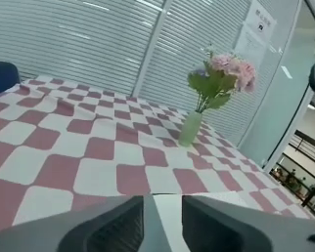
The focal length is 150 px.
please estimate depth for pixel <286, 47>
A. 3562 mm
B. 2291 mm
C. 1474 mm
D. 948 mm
D. 948 mm
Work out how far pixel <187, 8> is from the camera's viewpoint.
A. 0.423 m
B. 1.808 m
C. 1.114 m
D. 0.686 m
D. 0.686 m
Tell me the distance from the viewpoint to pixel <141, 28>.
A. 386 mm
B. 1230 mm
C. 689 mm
C. 689 mm
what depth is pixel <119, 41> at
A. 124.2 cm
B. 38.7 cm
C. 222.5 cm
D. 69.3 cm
D. 69.3 cm
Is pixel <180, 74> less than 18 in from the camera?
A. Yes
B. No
B. No
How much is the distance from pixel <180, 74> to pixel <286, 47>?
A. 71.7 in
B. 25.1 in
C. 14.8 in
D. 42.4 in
D. 42.4 in
